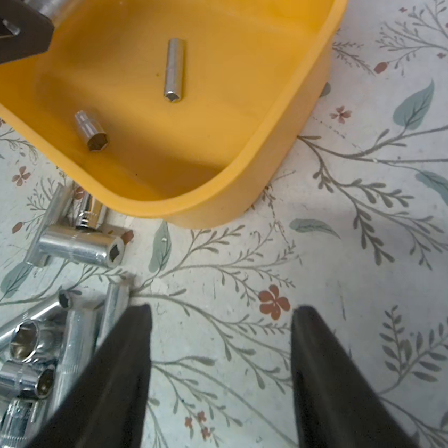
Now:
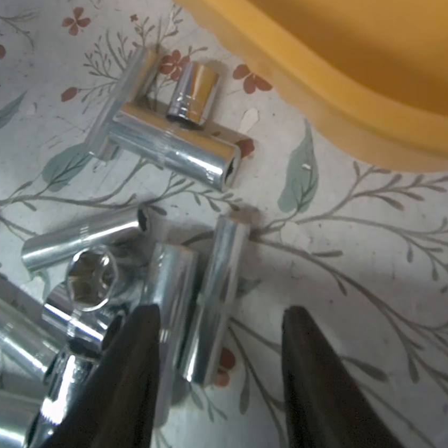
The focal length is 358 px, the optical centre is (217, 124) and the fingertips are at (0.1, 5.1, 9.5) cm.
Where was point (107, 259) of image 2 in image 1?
[36, 328]
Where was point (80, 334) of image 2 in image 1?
[23, 387]
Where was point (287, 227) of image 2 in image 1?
[154, 282]
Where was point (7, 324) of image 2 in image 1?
out of view
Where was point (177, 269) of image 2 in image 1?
[83, 324]
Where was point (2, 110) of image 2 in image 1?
out of view
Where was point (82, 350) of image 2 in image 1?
[25, 396]
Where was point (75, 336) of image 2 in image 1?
[20, 389]
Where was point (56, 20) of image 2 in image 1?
[8, 178]
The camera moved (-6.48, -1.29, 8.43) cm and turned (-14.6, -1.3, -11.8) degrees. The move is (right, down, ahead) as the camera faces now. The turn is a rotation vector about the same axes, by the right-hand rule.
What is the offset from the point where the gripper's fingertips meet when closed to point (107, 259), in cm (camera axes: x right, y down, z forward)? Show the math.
In image 1: (36, 328)
Lens distortion: small, but non-square pixels can throw off triangulation
Depth by eye ≈ 11.6 cm
Right of the camera ≈ -3.6 cm
Down from the camera ≈ 4.1 cm
From the fingertips = (right, down, depth) - fingertips = (-3.6, 4.1, 11.6) - (0.1, 5.1, 9.5) = (-3.7, -1.0, 2.1) cm
Between the fingers? no
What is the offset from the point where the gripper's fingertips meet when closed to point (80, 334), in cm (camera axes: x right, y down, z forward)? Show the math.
In image 1: (23, 387)
Lens distortion: small, but non-square pixels can throw off triangulation
Depth by eye ≈ 11.8 cm
Right of the camera ≈ -4.5 cm
Down from the camera ≈ 6.5 cm
From the fingertips = (right, down, depth) - fingertips = (-4.5, 6.5, 11.8) - (0.1, 5.1, 9.5) = (-4.6, 1.4, 2.3) cm
Between the fingers? no
